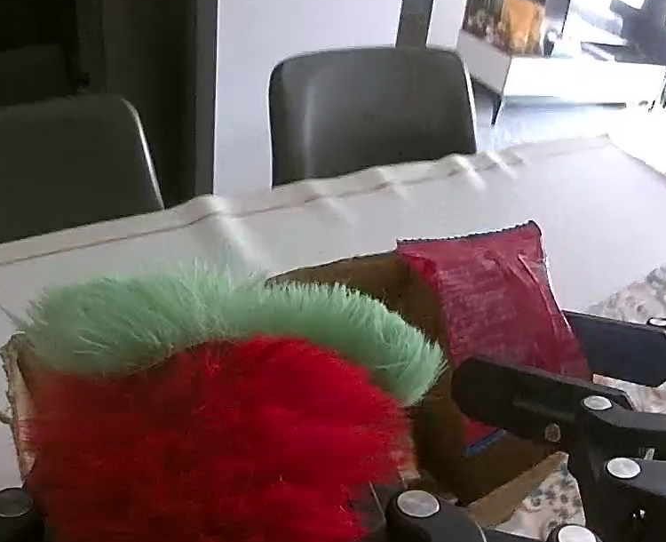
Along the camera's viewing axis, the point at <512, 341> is 15.8 cm out.
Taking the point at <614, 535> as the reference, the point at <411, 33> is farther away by 292.6 cm.
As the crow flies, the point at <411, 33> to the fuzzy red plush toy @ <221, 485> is 330.5 cm.
